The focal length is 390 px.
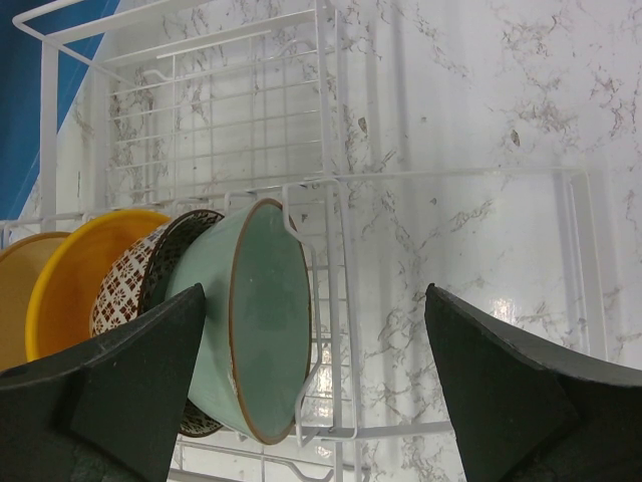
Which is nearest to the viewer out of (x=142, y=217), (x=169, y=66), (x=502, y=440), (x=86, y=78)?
(x=502, y=440)

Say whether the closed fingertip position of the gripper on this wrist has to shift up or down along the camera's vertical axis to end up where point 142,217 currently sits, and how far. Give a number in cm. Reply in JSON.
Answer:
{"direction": "up", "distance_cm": 3.5}

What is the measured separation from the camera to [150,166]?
440 mm

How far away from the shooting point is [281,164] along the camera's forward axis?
385 mm

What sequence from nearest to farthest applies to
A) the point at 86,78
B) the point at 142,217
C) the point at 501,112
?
1. the point at 142,217
2. the point at 501,112
3. the point at 86,78

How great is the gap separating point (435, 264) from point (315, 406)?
0.561ft

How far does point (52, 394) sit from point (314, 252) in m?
0.293

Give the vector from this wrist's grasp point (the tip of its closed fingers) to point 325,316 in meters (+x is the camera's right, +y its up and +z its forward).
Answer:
(0.008, -0.049, 0.216)

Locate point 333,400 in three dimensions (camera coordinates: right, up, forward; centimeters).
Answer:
(1.3, -14.1, 34.9)

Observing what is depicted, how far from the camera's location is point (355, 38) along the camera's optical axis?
364 mm

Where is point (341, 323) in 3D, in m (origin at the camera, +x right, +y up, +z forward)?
(0.021, -0.075, 0.360)

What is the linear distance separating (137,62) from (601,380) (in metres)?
0.520

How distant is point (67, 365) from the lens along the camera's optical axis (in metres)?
0.079

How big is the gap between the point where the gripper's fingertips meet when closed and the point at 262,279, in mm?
56

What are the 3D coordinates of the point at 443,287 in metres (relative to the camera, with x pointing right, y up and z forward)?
(0.105, -0.039, 0.330)

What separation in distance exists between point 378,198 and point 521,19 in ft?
0.607

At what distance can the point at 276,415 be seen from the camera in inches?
7.71

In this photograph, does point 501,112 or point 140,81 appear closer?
point 501,112

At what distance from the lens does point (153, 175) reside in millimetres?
437

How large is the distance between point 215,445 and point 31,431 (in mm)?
386

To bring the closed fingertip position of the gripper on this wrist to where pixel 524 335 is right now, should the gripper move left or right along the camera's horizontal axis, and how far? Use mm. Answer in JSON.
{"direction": "right", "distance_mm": 51}

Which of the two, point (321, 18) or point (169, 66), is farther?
point (169, 66)

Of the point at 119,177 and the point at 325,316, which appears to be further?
the point at 119,177

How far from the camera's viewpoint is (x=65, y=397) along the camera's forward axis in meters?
0.068

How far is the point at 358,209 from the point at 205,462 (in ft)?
0.996

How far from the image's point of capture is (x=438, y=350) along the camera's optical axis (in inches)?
5.23

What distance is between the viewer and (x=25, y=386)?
6.2cm
